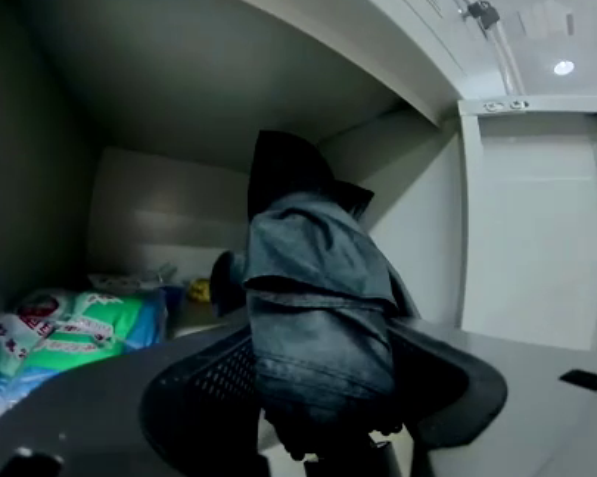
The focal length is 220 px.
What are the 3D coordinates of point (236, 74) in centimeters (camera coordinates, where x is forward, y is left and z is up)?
(13.6, 4.8, 11.9)

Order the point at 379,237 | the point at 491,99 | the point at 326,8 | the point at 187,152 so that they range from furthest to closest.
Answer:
1. the point at 187,152
2. the point at 379,237
3. the point at 491,99
4. the point at 326,8

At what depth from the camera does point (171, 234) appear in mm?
355

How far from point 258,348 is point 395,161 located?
6.10 inches

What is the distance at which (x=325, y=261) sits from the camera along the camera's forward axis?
100 millimetres

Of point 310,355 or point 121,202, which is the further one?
point 121,202

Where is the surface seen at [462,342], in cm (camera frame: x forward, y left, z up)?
(6.8, -6.0, -4.1)

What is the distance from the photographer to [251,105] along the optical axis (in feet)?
0.584

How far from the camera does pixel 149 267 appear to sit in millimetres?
340

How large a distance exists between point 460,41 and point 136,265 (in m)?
0.489

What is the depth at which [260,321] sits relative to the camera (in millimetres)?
96

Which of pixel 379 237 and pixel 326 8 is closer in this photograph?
pixel 326 8

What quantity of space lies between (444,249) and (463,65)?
126mm

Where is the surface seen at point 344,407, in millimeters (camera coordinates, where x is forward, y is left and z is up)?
(87, -18, -76)

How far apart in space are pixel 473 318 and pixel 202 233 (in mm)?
392

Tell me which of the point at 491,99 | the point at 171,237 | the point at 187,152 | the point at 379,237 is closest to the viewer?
the point at 491,99

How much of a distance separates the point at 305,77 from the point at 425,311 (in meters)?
0.181

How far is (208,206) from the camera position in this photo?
0.384m

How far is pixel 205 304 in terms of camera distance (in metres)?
0.330

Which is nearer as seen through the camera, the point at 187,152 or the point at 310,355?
the point at 310,355

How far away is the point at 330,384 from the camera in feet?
0.286

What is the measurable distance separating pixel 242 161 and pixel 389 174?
255 mm

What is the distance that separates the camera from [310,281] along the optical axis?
0.312 feet
